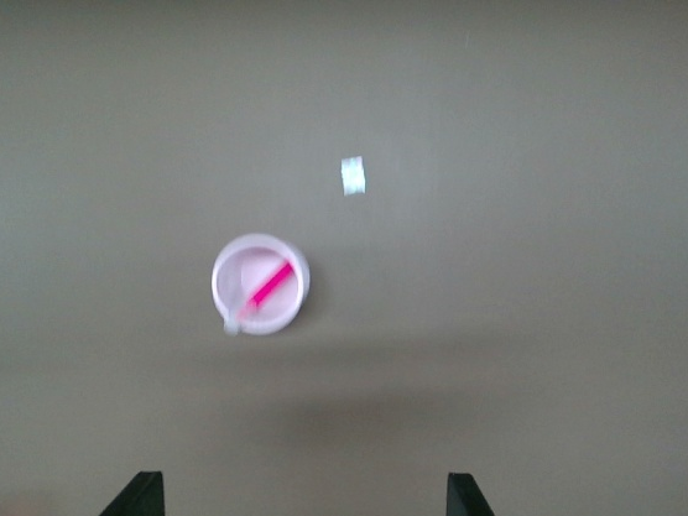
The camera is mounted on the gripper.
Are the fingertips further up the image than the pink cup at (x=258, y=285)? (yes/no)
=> No.
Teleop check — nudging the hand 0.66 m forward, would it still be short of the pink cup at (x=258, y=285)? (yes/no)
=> no
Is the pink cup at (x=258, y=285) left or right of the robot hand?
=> I'd say left.
